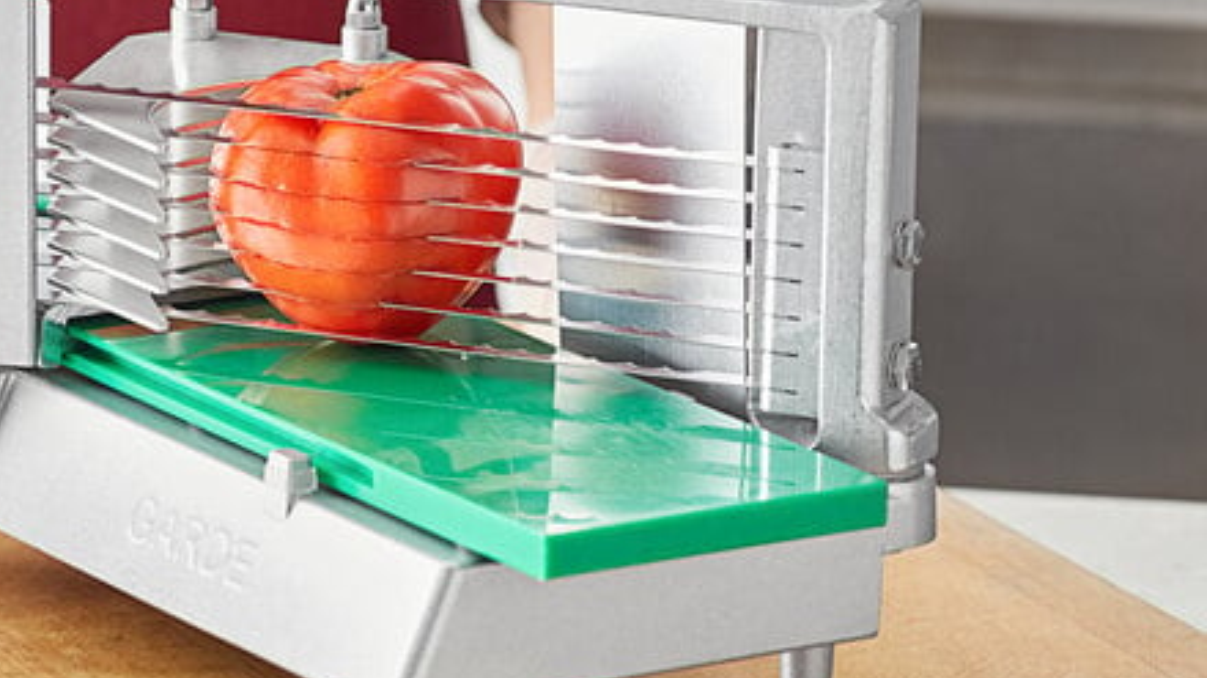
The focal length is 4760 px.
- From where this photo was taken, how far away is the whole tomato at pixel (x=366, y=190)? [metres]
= 1.27
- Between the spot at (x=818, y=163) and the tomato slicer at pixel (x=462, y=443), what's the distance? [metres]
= 0.12
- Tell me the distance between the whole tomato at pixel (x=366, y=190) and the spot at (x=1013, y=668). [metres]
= 0.24
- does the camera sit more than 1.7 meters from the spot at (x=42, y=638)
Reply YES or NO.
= NO.
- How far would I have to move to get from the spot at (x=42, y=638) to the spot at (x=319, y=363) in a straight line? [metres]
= 0.12
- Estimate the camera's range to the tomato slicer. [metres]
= 1.22
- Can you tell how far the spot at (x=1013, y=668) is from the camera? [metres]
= 1.33
